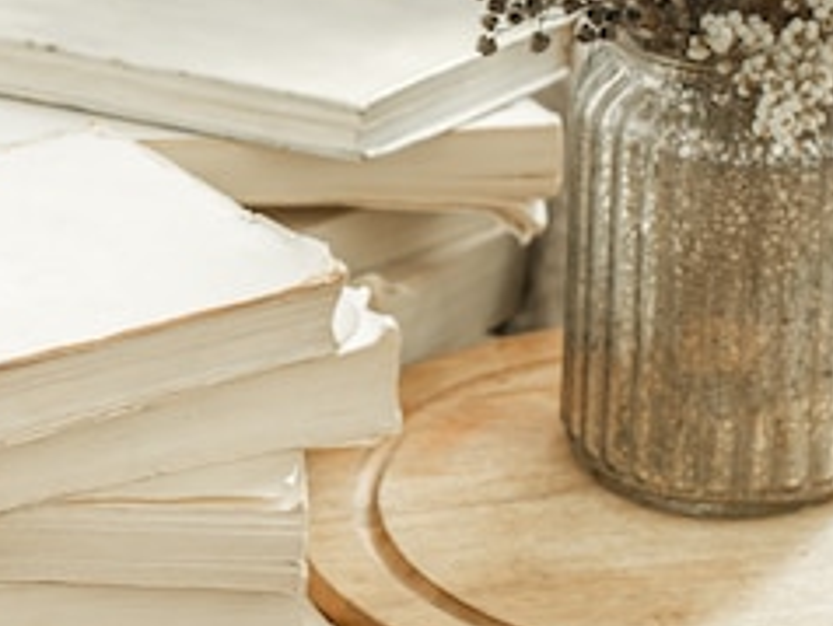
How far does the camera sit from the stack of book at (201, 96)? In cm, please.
Estimated at 142 cm.
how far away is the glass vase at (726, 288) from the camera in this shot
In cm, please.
Its depth is about 130 cm.
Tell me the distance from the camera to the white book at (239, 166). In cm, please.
142 cm.
